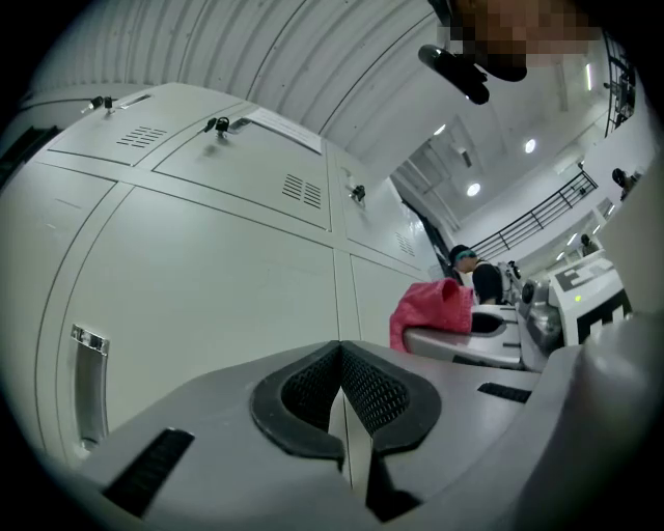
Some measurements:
Checking the spot at 378,324 against the spot at 443,342, the one with less depth is the spot at 443,342.
The depth at the spot at 296,338 is 0.134 m.
From the lens, the spot at 231,241 is about 0.139 m away.
How much farther the spot at 370,323 is than the spot at 434,311 from the camera: 0.071 m.
The spot at 270,275 has a depth from the camera of 0.148 m.
